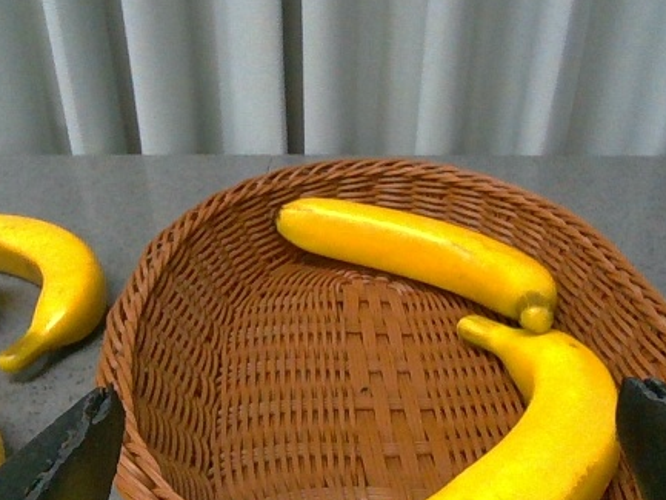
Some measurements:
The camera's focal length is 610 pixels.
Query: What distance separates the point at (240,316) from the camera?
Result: 0.370 m.
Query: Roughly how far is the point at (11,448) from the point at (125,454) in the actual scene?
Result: 0.126 m.
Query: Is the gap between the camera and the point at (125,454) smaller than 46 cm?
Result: Yes.
